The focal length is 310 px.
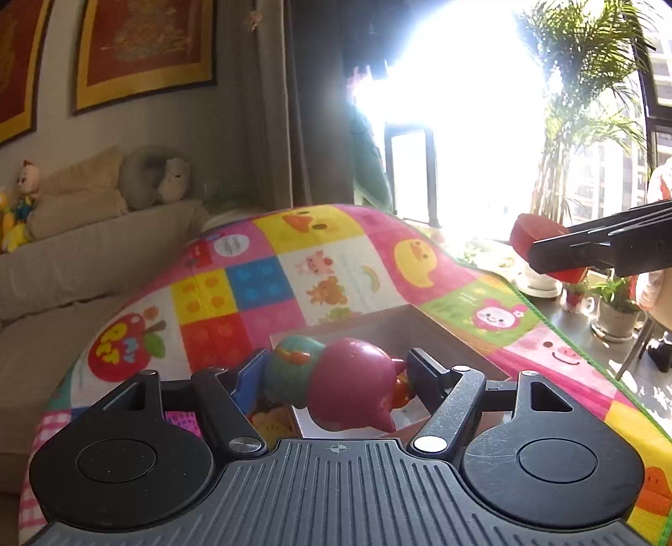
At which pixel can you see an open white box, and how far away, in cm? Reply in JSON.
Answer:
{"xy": [378, 324], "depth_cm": 40.9}

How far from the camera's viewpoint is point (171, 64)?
100.4 cm

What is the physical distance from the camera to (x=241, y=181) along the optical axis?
125.6 cm

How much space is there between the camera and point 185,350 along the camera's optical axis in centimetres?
40.8

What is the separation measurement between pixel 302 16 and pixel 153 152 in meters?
0.806

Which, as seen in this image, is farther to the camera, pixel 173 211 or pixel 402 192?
pixel 402 192

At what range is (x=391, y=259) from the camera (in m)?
0.637

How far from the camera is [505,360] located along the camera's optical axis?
376 mm

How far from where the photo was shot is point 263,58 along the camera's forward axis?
75.3 centimetres

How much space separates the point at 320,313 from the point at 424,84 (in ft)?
8.707

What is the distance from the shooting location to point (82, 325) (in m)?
0.711

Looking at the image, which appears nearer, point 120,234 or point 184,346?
point 184,346

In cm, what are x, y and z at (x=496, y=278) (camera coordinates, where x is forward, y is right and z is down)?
(65.3, 36.5, 0.1)

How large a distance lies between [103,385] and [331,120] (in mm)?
1143

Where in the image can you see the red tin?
[534,231]

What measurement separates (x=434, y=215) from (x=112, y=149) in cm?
264.4

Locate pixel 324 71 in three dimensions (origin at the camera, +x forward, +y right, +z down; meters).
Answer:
(1.032, -0.047, -0.800)

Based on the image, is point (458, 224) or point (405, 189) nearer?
point (458, 224)

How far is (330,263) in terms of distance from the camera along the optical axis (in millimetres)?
587
